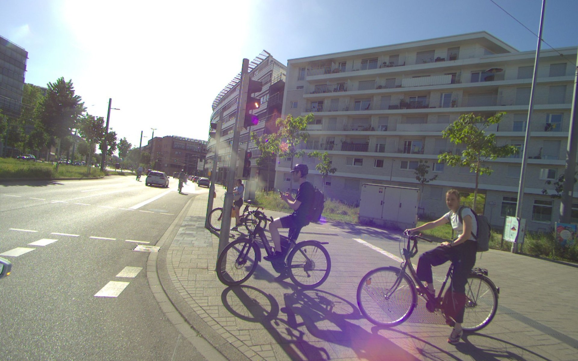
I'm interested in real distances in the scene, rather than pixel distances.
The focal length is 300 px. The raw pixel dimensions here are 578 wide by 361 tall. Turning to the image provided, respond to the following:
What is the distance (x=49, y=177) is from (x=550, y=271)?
2396 centimetres

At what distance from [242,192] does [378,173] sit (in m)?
33.7

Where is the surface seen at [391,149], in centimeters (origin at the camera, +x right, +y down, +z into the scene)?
(1334, -499, 3914)

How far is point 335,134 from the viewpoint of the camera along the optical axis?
42854 mm

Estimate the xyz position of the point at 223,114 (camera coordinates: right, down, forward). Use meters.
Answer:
(-2.06, -2.19, 9.17)

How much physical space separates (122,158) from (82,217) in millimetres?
50512

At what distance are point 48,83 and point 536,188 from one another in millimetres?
44054

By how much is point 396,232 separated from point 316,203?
9334 millimetres

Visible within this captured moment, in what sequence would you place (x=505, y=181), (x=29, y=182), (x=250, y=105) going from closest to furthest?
(x=250, y=105) → (x=29, y=182) → (x=505, y=181)

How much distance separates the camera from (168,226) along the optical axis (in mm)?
8912

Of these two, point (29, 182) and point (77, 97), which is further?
point (77, 97)

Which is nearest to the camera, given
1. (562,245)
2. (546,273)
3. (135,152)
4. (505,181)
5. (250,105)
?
(250,105)

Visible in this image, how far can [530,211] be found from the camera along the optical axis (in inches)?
1244

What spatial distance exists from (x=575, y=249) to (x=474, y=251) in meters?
10.7

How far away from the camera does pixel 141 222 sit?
28.9 ft

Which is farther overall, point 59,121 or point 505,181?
point 505,181

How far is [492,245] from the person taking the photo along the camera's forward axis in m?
3.40

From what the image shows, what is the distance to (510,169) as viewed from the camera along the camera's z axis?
107 feet

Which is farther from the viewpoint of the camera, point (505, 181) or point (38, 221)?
point (505, 181)

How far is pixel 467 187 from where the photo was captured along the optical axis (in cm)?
3427

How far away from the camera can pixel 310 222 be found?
14.9 ft

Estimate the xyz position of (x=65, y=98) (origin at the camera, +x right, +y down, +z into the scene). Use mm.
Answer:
(-15623, -6020, 20634)

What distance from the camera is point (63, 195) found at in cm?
1237
